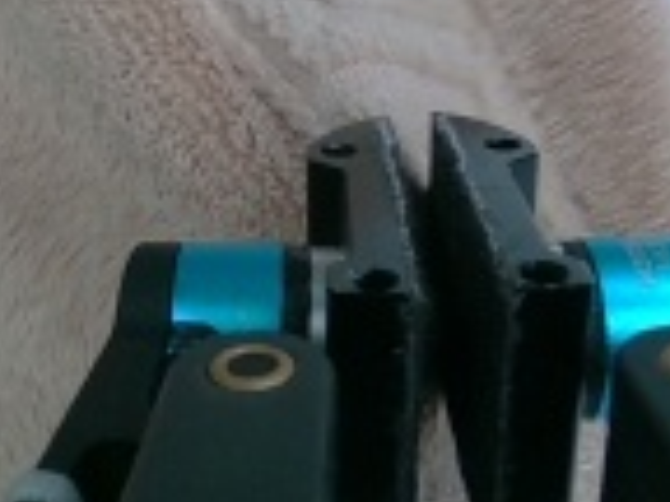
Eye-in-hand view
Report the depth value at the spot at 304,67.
6.2 inches.
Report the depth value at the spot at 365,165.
4.3 inches.
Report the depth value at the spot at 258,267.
3.5 inches.
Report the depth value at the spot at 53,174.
6.0 inches.
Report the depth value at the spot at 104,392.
3.0 inches.
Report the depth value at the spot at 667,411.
2.6 inches.
